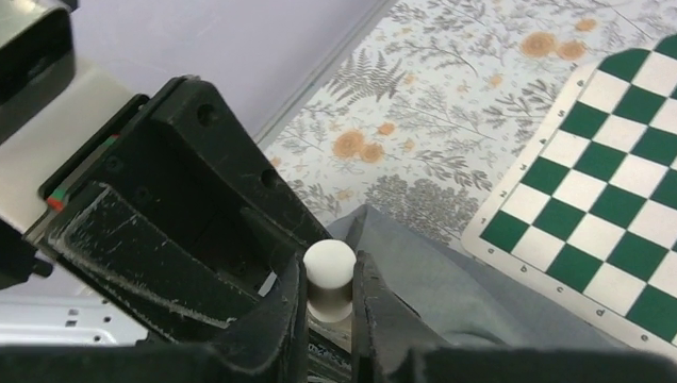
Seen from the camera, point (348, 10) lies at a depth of 0.788 metres.
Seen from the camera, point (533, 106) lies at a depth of 0.532 metres.
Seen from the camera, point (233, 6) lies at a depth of 0.660 metres.
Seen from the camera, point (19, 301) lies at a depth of 0.401 metres.
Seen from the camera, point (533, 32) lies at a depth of 0.582 metres.
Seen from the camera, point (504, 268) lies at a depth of 0.458 metres.
